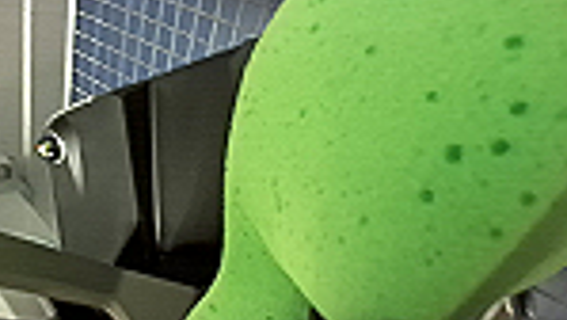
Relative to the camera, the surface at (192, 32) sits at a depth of 69cm.
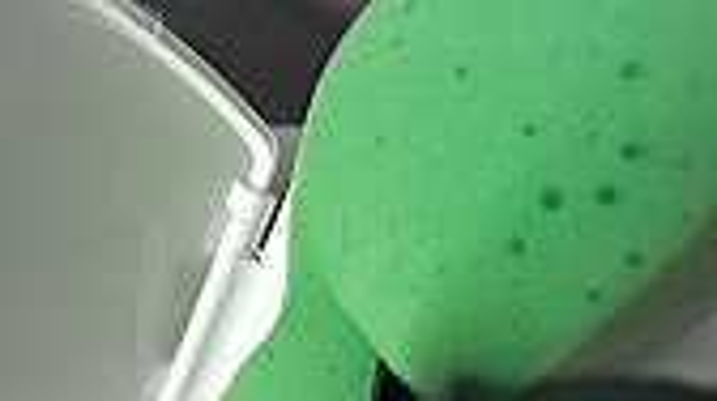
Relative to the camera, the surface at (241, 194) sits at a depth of 24cm.
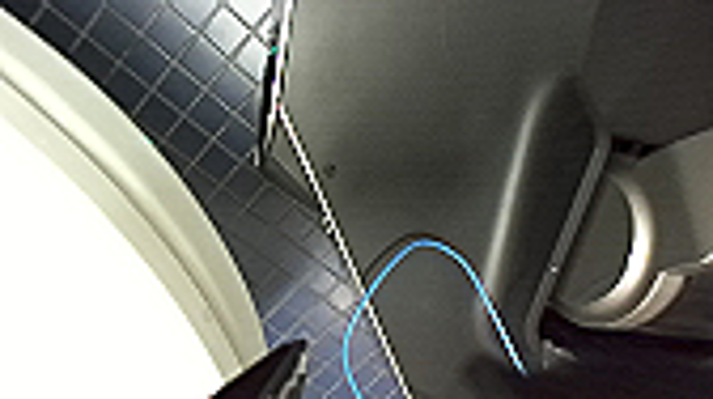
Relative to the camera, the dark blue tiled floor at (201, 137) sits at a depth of 58cm.
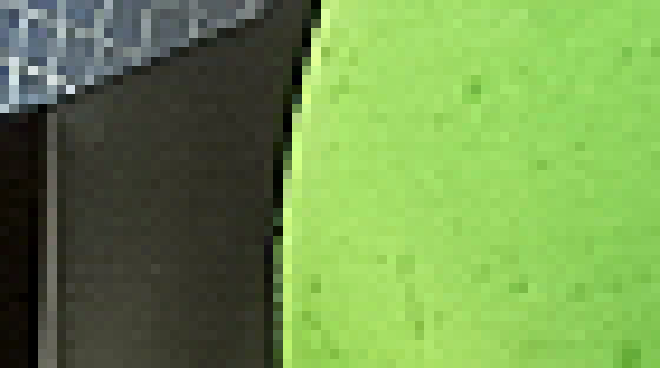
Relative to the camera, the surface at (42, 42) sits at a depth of 81cm.
